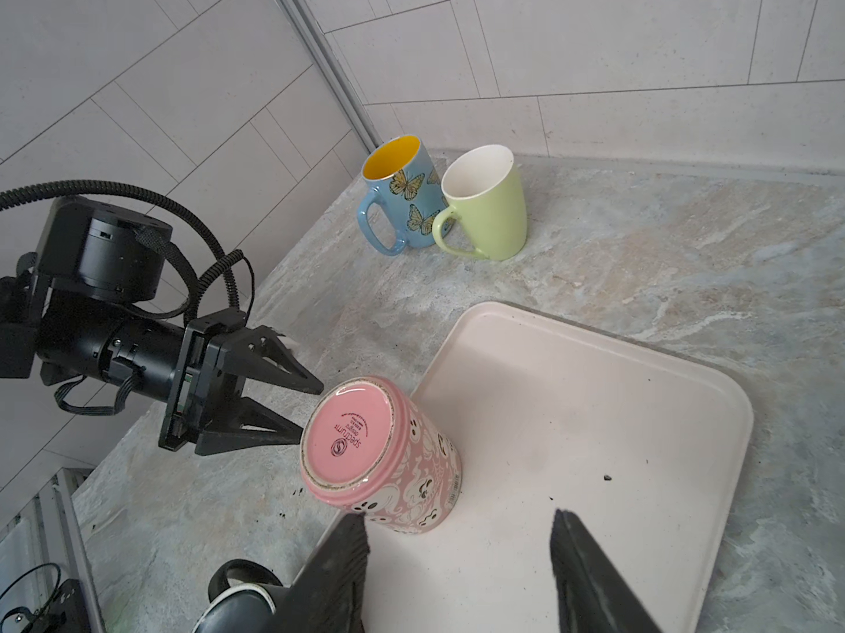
<question>In the wrist camera image, does the blue butterfly mug located at [413, 203] need to be moved right or left to be at the tray located at [559, 405]?</question>
<answer>Right.</answer>
<question>which way from the pink mug located at [378, 461] are the jaws in the image, right or left?</question>
<answer>Right.</answer>
<question>Compared with the pink mug located at [378, 461], is the blue butterfly mug located at [413, 203] farther from the camera or closer to it?</question>
<answer>Farther.</answer>
<question>which way from the jaws is the green mug located at [478, 208] in the image, right or left?</question>
<answer>Right.</answer>
<question>Picture-wise, does getting the tray located at [559, 405] to the green mug located at [478, 208] require moving it down or up?</question>
<answer>Up.</answer>
<question>The green mug located at [478, 208] is fixed in place. Closer to the camera or farther from it: which way does the pink mug located at [378, 461] have to go to reach it?</question>
<answer>Farther.</answer>
